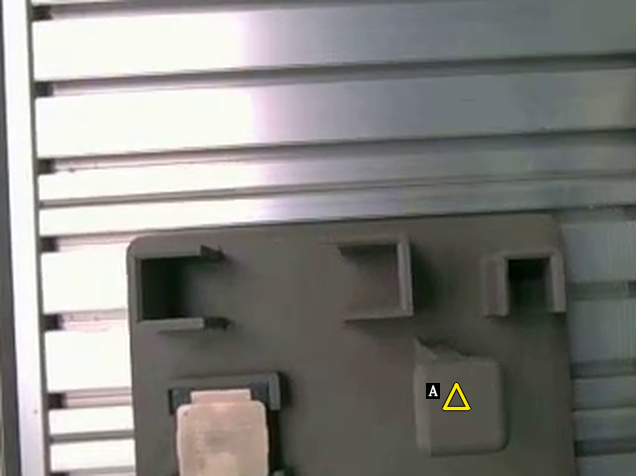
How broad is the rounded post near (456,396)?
2.8 cm
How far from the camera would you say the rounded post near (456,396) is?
23.4 cm
